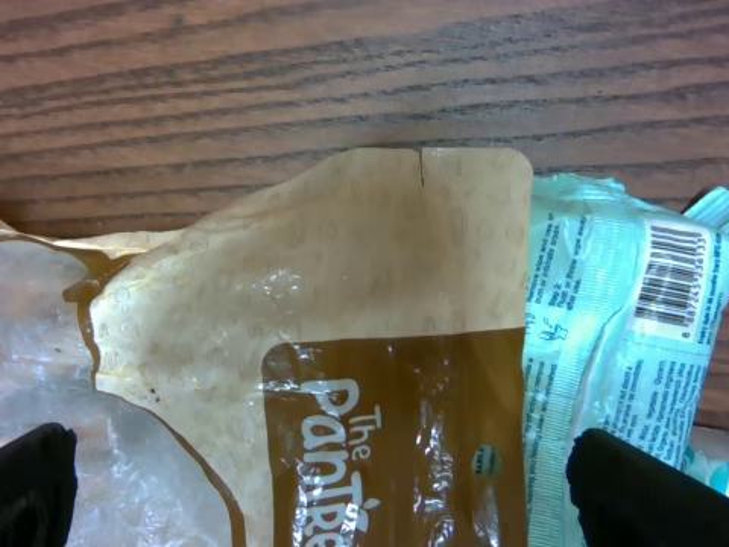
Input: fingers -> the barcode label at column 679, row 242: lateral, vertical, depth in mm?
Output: 84 to the right, then 28 up, then 41 forward
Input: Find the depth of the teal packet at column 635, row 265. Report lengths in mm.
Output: 121
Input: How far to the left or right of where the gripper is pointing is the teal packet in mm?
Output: 74 to the right
